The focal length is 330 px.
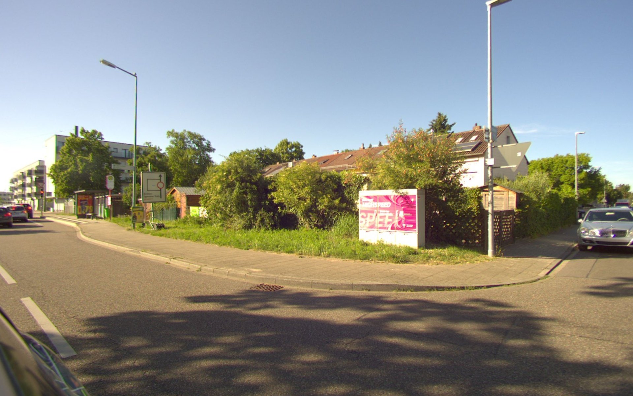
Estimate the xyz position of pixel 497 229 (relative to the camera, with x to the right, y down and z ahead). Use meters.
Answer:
(5.91, 1.02, 10.46)

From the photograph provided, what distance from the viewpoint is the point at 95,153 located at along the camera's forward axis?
157 ft

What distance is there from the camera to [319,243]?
32.8ft

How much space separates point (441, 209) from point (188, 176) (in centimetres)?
5275

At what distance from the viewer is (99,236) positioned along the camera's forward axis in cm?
1512

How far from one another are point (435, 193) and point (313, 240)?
13.0 feet

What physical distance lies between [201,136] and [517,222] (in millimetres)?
50870

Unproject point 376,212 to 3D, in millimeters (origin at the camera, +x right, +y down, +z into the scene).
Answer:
(1993, 468, 10170)

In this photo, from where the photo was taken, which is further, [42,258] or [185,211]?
[185,211]

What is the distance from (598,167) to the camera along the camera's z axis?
43215 millimetres

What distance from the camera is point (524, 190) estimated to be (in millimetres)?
15398

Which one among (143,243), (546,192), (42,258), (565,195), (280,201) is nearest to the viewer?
(42,258)

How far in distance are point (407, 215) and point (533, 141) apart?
3733 mm

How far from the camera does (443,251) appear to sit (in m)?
8.72

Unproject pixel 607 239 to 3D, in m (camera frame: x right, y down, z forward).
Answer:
(9.35, 1.29, 10.41)

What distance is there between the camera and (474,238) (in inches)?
392

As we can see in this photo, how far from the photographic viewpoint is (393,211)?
973cm

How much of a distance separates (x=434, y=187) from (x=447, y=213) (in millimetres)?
1064

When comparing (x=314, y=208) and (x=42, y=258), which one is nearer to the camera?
(x=42, y=258)

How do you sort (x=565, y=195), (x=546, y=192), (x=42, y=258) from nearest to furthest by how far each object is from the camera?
(x=42, y=258)
(x=546, y=192)
(x=565, y=195)

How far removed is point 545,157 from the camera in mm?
44446

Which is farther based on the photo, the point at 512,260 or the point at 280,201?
the point at 280,201

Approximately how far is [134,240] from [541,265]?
44.6ft
